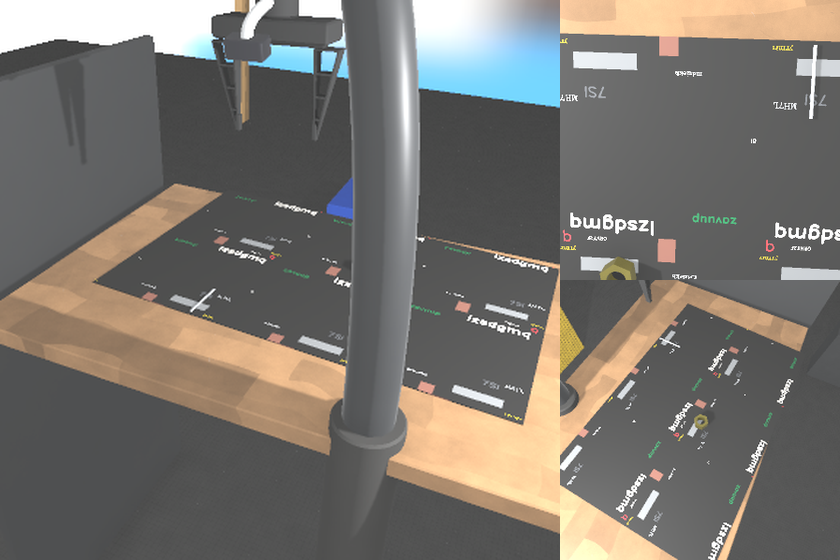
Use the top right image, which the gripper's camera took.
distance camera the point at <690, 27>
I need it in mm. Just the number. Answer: 356
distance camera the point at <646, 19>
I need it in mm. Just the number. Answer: 358
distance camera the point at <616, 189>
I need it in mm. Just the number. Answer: 391
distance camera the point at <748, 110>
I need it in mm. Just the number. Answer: 366
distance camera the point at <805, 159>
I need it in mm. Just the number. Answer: 371
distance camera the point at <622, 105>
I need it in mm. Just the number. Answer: 374
